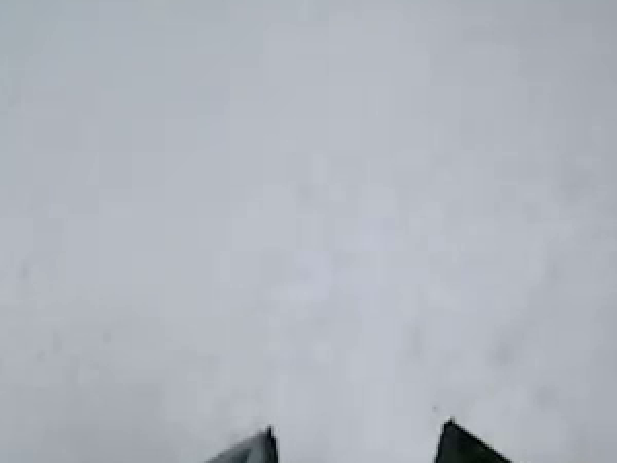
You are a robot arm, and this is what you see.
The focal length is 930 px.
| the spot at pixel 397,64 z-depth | 11.2 inches |
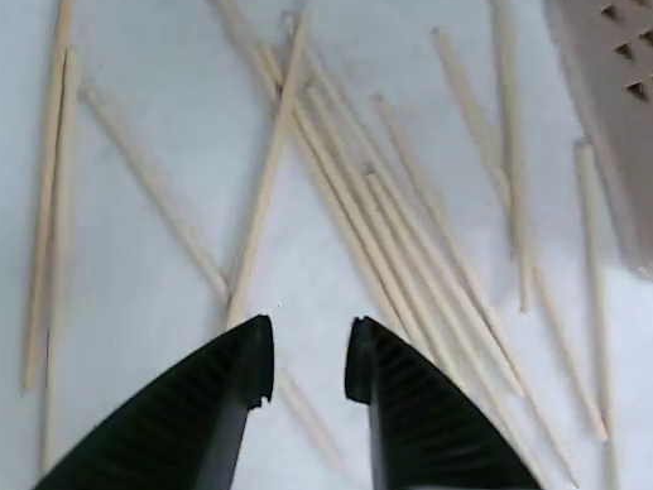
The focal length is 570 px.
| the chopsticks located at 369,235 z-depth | 10.0 inches |
